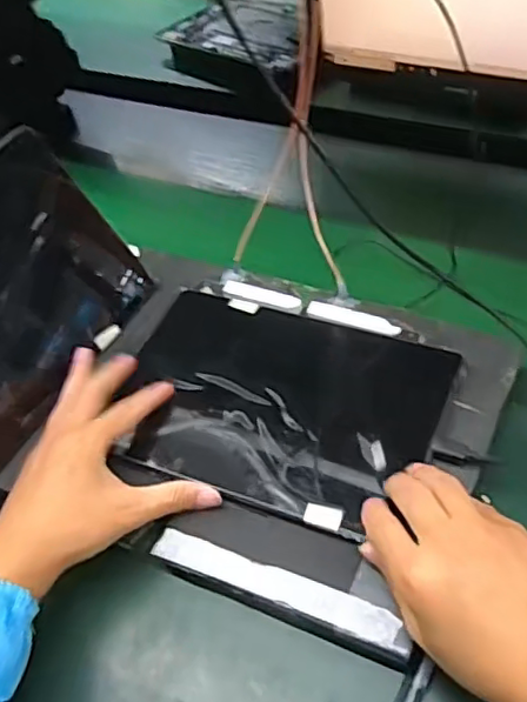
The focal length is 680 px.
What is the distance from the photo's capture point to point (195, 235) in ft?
3.240

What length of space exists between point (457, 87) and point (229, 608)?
62.3 cm

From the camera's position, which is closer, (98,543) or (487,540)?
(487,540)

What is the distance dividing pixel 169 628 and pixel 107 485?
0.345 feet

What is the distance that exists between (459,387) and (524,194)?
45.0 centimetres

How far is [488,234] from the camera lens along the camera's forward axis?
880 mm

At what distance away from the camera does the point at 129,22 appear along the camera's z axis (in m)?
0.953

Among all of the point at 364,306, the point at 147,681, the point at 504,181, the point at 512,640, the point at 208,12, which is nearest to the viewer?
the point at 512,640

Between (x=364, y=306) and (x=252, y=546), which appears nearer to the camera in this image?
(x=252, y=546)

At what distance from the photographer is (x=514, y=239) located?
2.842ft

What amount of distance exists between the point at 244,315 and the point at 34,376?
179mm

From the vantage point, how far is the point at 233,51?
973mm

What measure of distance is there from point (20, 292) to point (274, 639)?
329 mm

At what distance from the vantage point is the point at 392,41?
0.750 m

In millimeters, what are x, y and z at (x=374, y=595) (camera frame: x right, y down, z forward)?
(71, 155, 421)

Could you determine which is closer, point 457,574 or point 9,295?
point 457,574

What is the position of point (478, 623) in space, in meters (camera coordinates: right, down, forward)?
(0.111, 0.141, 0.339)

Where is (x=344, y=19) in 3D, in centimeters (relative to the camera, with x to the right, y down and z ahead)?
(9.1, -36.3, 75.3)

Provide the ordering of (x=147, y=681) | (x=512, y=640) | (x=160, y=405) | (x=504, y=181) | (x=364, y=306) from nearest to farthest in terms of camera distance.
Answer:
(x=512, y=640), (x=147, y=681), (x=160, y=405), (x=364, y=306), (x=504, y=181)

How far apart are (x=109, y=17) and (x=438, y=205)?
0.489 m

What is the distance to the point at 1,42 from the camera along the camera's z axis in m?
0.808

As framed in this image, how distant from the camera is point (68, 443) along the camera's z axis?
474mm

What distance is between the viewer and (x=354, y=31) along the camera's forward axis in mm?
758
